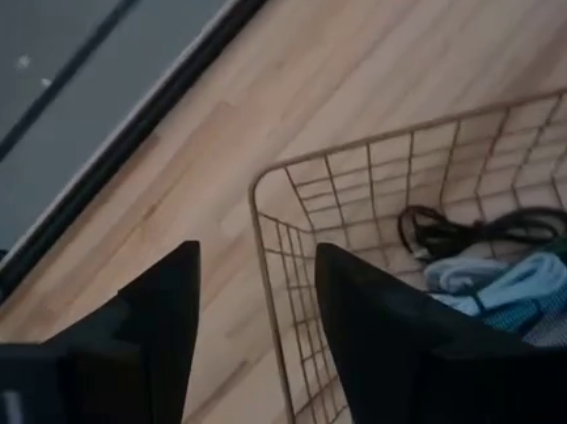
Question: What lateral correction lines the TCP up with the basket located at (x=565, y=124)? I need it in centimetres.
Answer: 27.6cm right

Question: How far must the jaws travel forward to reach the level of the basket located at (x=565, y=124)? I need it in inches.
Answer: 10.2in

